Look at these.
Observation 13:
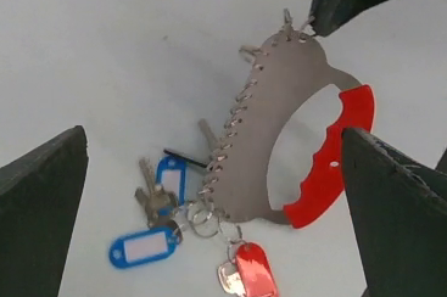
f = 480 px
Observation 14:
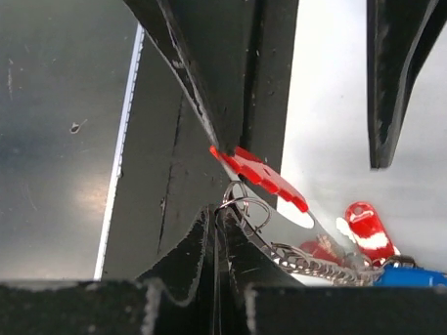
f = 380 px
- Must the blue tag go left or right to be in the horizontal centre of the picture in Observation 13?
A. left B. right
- B
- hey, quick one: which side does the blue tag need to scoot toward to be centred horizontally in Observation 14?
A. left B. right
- A
